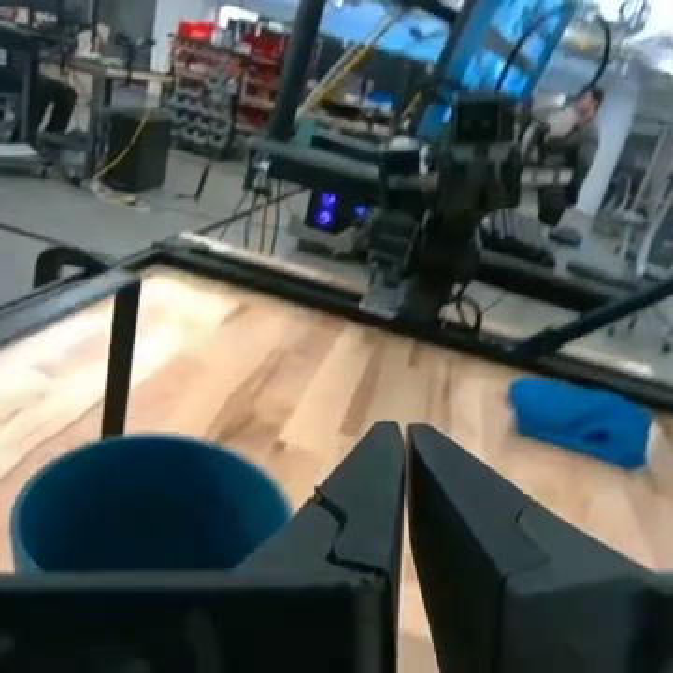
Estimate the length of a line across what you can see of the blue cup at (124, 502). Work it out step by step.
Physical span ≈ 7.9 cm
Edge pixels: (13, 504), (284, 500)
Span in pixels = √((284 - 13)² + (504 - 500)²) = 271 px
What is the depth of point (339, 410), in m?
0.550
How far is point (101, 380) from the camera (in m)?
0.454
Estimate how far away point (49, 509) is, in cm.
18.6
